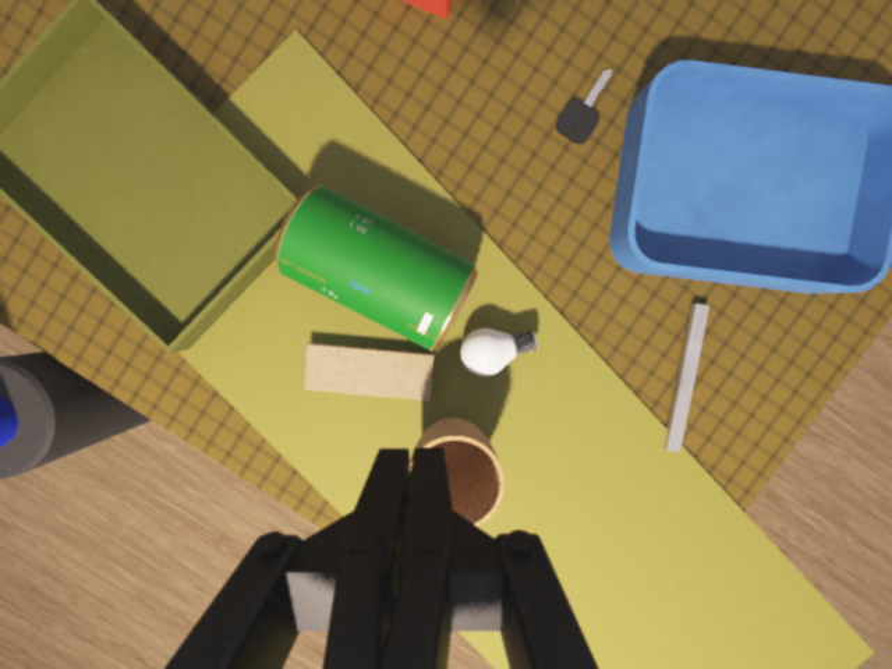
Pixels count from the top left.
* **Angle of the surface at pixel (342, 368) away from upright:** 90 deg
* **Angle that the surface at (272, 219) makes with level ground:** 0 deg
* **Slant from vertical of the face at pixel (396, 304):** 64 deg
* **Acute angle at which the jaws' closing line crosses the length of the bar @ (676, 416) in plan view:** 80 deg
